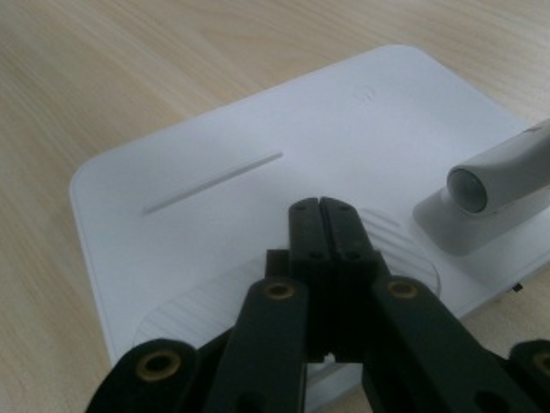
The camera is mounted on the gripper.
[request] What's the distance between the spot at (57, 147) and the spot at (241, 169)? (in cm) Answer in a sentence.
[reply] Measured in 3D, the distance from the spot at (57, 147) to the spot at (241, 169) is 9.4 cm.
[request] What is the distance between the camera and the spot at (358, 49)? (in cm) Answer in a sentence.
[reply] The spot at (358, 49) sits 20.7 cm from the camera.
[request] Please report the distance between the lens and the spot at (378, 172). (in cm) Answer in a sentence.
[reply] The distance between the camera and the spot at (378, 172) comes out to 13.9 cm.
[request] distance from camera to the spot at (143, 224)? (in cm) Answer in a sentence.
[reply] Along the camera's viewing axis, the spot at (143, 224) is 13.8 cm out.
